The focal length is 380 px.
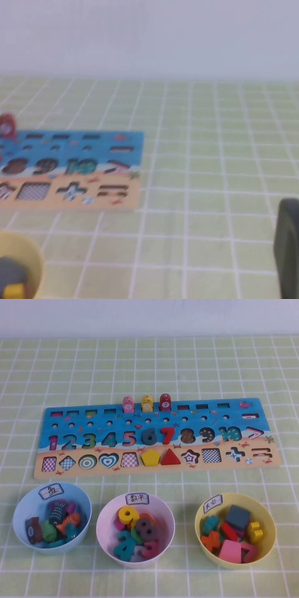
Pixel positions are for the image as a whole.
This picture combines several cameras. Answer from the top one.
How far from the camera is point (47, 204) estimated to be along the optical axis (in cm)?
44.0

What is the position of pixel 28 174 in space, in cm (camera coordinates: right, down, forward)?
(-15.6, 3.3, 49.2)

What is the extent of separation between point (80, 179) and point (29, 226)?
0.093 meters

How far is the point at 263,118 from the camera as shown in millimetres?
619

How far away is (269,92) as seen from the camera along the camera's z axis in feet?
2.324

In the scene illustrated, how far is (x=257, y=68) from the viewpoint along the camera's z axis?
75.3cm

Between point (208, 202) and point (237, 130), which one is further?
point (237, 130)

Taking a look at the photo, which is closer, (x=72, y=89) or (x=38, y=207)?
(x=38, y=207)

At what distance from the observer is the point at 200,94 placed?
710 mm

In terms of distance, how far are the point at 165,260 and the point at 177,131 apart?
10.28 inches

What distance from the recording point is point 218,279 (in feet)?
1.124

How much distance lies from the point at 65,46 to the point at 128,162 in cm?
36.0

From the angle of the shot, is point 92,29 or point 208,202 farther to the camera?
point 92,29

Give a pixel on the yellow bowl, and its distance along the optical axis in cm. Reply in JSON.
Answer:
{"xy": [31, 258], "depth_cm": 32.1}

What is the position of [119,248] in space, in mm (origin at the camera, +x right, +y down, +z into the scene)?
(-30, 100, 379)

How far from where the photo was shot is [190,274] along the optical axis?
34.9 centimetres

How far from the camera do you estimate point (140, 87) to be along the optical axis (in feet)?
2.445

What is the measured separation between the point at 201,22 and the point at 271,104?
20.6 cm
